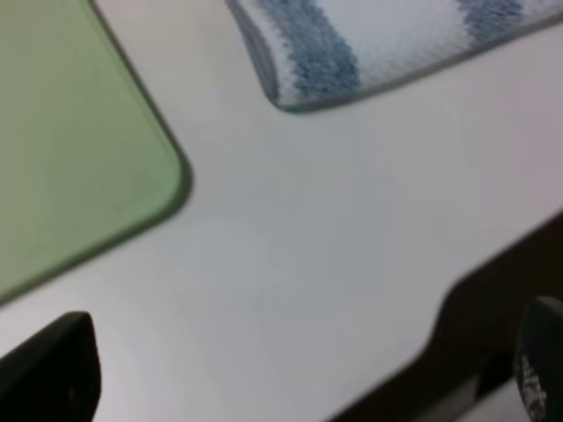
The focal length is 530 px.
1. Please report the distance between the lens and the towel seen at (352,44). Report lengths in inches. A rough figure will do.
The towel seen at (352,44) sits 15 inches from the camera.
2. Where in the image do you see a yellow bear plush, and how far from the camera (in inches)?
There isn't a yellow bear plush in this view.
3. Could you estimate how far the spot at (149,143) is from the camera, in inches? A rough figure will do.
From the lens, the spot at (149,143) is about 15 inches away.
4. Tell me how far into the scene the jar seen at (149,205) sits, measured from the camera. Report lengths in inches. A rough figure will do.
No jar in view, so I can't say.
